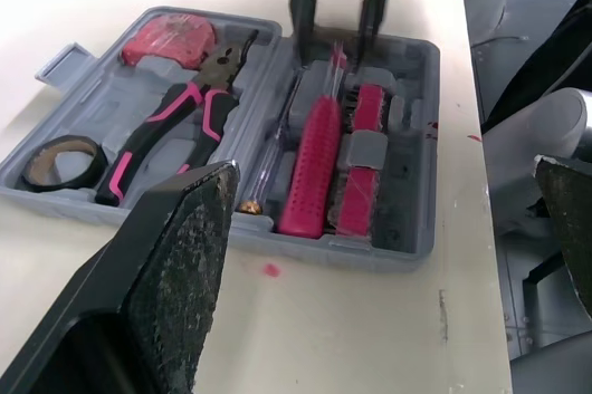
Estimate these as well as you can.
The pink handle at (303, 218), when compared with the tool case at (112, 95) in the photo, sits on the right.
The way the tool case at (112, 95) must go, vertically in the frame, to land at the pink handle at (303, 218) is down.
